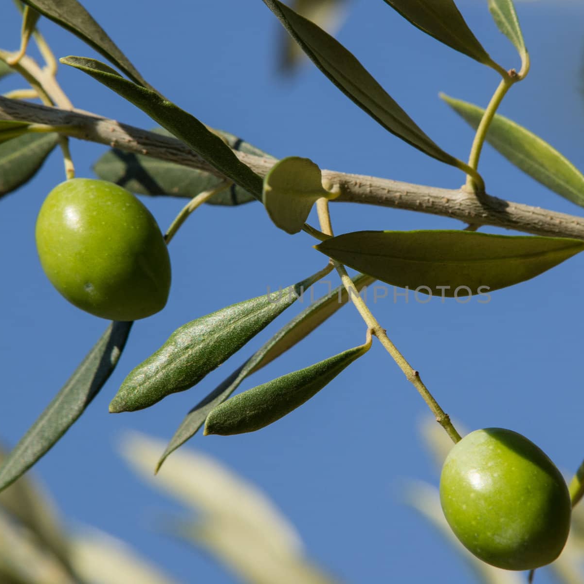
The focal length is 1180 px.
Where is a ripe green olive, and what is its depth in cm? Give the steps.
Pixel: (505, 500)
Edge pixels: (465, 438), (548, 562)
Size in pixels = √((548 - 465)² + (562 - 438)²) = 149 px
Real size ≈ 2.1 cm
Depth = focal length · real size / size in pixels = 1180 · 2.1 / 149 = 16.6 cm
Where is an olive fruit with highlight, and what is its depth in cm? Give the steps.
Pixel: (103, 250)
Edge pixels: (53, 189), (155, 312)
Size in pixels = √((155 - 53)² + (312 - 189)²) = 160 px
Real size ≈ 2.5 cm
Depth = focal length · real size / size in pixels = 1180 · 2.5 / 160 = 18.4 cm
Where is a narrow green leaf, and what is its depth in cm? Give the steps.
Pixel: (450, 258)
Edge pixels: (315, 246), (581, 251)
Size in pixels = √((581 - 315)² + (251 - 246)²) = 266 px
Real size ≈ 3.8 cm
Depth = focal length · real size / size in pixels = 1180 · 3.8 / 266 = 16.9 cm
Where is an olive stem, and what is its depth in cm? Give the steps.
Pixel: (382, 332)
Edge pixels: (317, 203), (454, 442)
Size in pixels = √((454 - 317)² + (442 - 203)²) = 275 px
Real size ≈ 4.0 cm
Depth = focal length · real size / size in pixels = 1180 · 4.0 / 275 = 17.2 cm
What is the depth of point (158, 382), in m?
0.171
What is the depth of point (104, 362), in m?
0.204
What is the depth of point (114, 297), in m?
0.180
